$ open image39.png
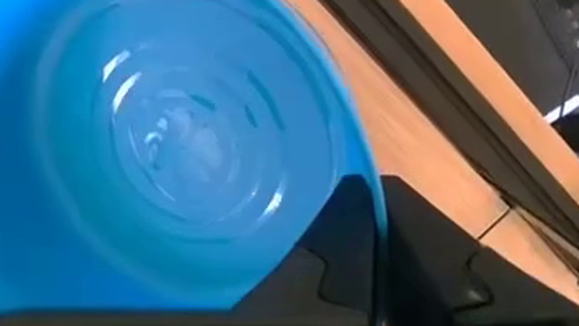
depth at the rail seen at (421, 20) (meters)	0.23
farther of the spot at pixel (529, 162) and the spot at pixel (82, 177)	spot at pixel (529, 162)
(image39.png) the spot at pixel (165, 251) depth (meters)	0.16
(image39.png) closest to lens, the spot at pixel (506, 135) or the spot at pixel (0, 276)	spot at pixel (0, 276)
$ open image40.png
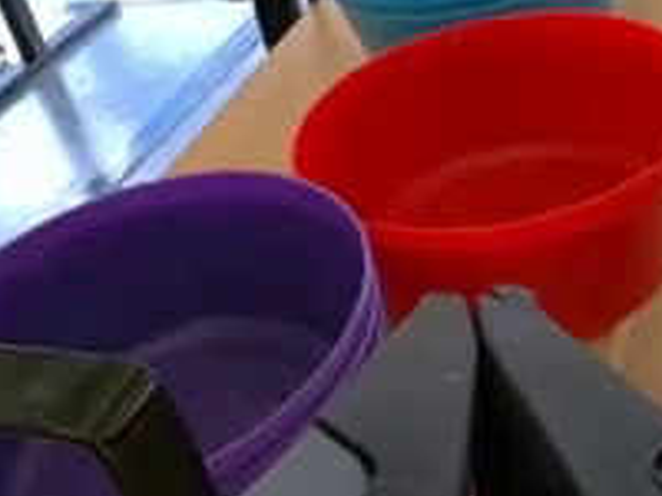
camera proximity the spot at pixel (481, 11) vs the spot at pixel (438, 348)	spot at pixel (438, 348)
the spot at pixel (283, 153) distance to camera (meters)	0.48
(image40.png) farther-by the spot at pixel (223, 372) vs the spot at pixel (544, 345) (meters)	0.22
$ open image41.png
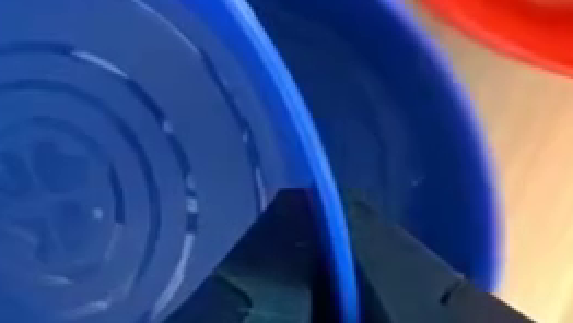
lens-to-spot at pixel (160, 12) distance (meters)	0.12
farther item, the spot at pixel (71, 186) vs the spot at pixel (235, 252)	spot at pixel (71, 186)
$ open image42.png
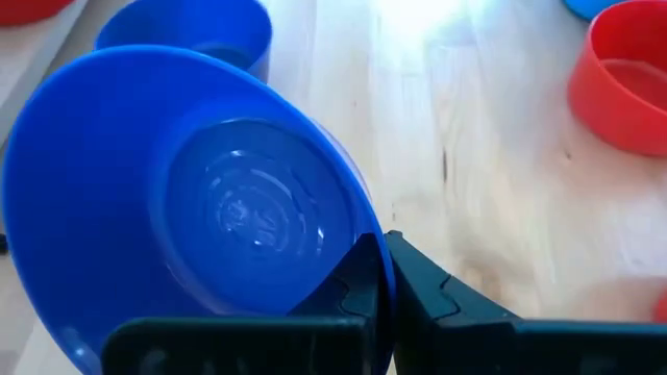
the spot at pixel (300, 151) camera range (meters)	0.12
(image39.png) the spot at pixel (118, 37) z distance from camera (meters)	0.15
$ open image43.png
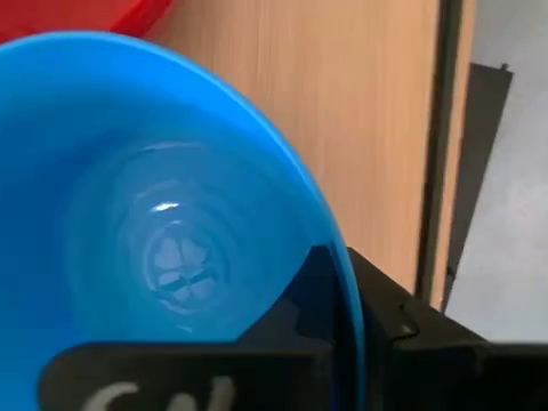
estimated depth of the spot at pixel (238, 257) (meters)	0.16
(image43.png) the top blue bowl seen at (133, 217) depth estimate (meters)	0.16
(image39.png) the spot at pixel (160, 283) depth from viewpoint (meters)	0.16
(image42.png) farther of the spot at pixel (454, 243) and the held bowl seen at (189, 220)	spot at pixel (454, 243)
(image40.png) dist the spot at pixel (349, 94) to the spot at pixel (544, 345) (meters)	0.26
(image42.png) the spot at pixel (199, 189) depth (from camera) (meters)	0.14
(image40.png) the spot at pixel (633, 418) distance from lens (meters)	0.07
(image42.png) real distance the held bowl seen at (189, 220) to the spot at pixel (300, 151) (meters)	0.06
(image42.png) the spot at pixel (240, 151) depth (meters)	0.13
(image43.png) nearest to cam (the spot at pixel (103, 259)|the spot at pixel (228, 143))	spot at pixel (228, 143)
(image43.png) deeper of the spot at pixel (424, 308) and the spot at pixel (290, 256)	spot at pixel (290, 256)
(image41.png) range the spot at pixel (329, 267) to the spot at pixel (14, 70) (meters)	0.07
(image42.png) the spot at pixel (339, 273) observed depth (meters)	0.07
